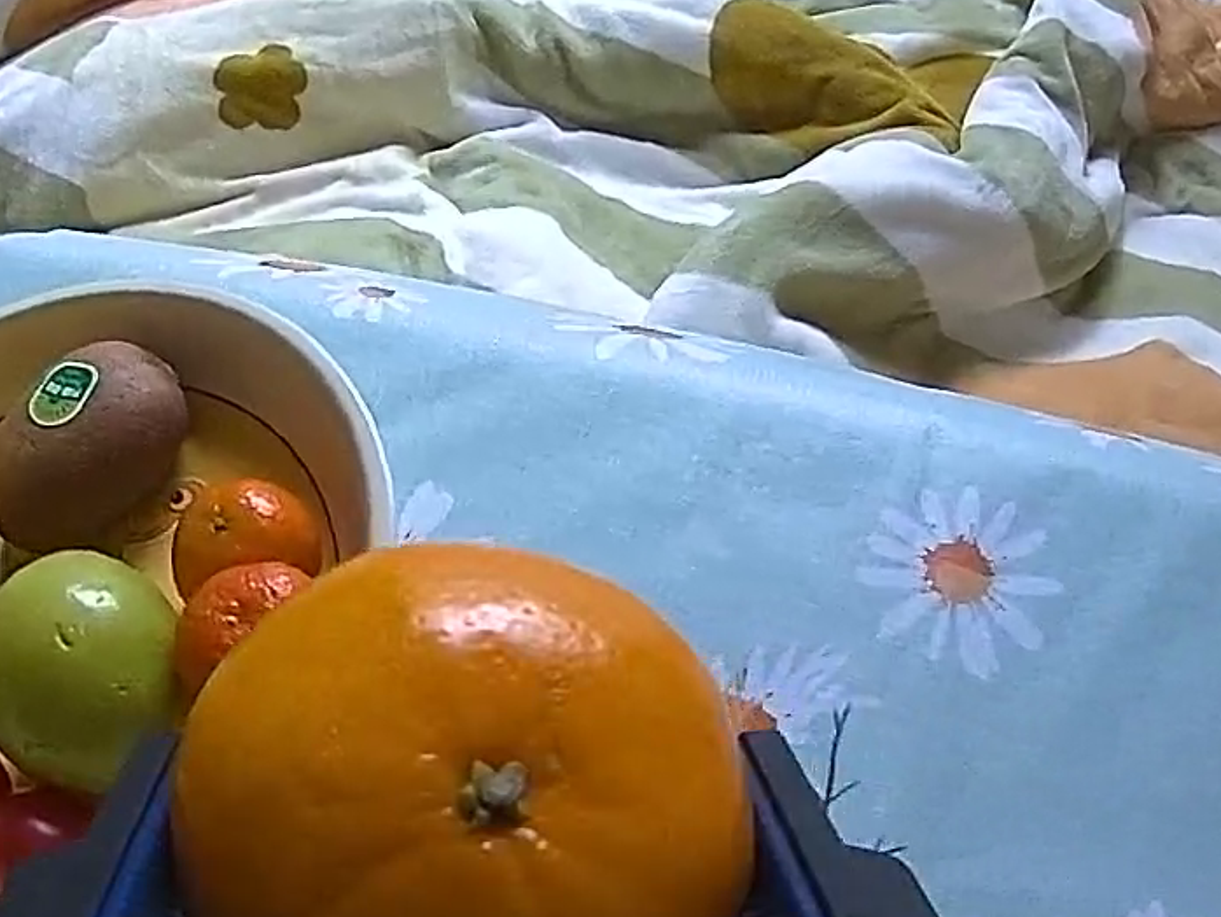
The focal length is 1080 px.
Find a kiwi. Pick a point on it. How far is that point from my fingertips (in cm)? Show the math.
Where the fingertips would meet: pixel (463, 781), depth: about 12.9 cm
Kiwi: pixel (86, 445), depth: about 27.2 cm
Ahead = object depth - fingertip depth = 27.2 - 12.9 = 14.3 cm
Right of the fingertips: about -9.8 cm
Down from the fingertips: about -4.7 cm
Straight-line distance = sqrt(ahead^2 + right^2 + down^2) = sqrt(14.3^2 + (-9.8)^2 + (-4.7)^2) = 18.0 cm
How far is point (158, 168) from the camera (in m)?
0.675
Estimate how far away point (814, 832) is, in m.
0.090
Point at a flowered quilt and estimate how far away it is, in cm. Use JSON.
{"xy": [660, 27], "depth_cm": 63.0}
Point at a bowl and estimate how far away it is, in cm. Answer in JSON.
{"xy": [272, 405], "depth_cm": 29.7}
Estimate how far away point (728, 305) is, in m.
0.457
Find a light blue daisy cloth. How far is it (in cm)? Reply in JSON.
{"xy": [1195, 728], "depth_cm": 21.9}
